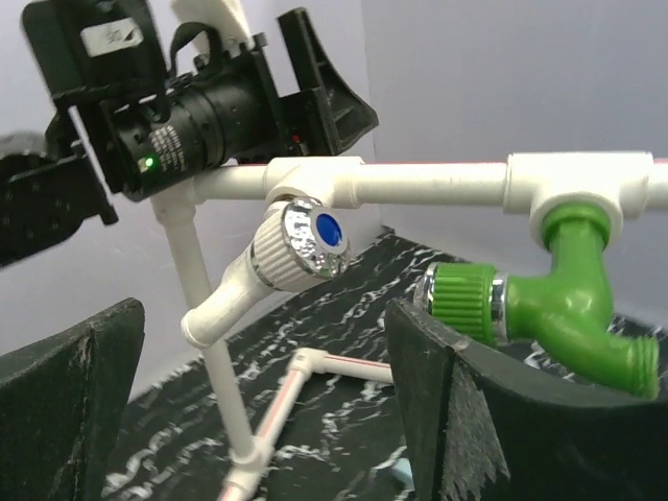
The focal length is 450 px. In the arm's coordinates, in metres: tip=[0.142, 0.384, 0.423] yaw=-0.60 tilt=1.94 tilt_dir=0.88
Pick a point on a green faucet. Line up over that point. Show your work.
Green faucet: at (502, 308)
Going straight down, the gripper lands: below the picture
Error right in the picture ≈ 0.085 m
Error up in the picture ≈ 0.018 m
Picture right, in the arm's axes = (cos(yaw), sin(yaw)) = (cos(-0.60), sin(-0.60)) = (0.825, -0.565)
Picture up, in the arm's axes = (-sin(yaw), cos(yaw)) = (0.565, 0.825)
Move = error right · picture right + error up · picture up = 0.085 · (0.825, -0.565) + 0.018 · (0.565, 0.825) = (0.080, -0.033) m
New position = tip + move = (0.142, 0.384) + (0.080, -0.033) = (0.222, 0.351) m
Length of the move = √(0.080² + (-0.033)²) = 0.087 m
Already lined up (within 0.02 m)? 0.087 ≥ 0.02, so no
